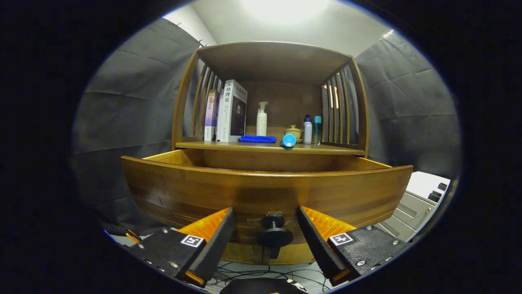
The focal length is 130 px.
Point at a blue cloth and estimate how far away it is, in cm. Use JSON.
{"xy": [257, 139], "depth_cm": 50.5}
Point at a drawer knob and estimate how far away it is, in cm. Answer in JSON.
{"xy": [275, 231], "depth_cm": 10.7}
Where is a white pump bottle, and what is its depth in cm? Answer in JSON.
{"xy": [262, 119], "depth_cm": 54.5}
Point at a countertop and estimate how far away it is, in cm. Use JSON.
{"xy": [228, 145], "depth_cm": 31.3}
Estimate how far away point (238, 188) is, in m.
0.137
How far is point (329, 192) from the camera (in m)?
0.139
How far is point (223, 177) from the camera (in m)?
0.135
